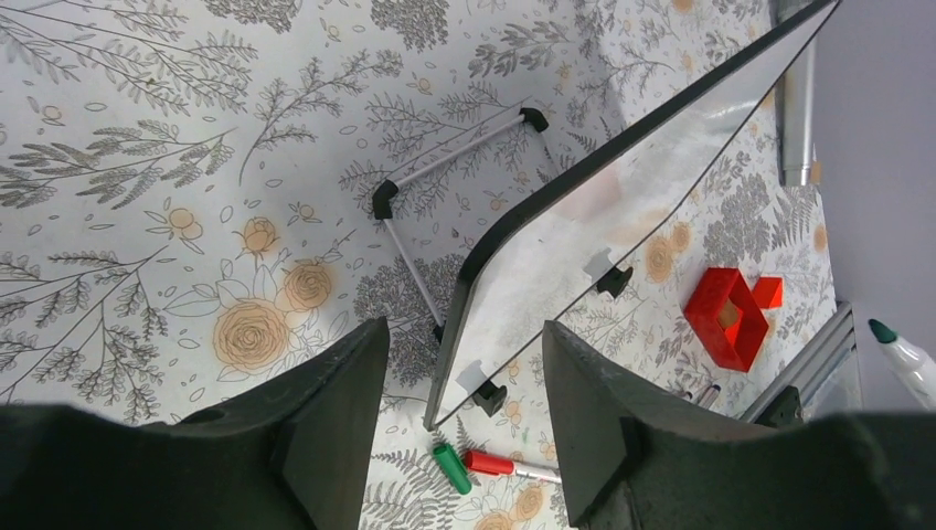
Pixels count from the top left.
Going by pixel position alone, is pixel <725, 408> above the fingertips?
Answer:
no
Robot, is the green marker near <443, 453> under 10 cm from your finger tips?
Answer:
no
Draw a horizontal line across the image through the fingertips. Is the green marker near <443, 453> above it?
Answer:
no
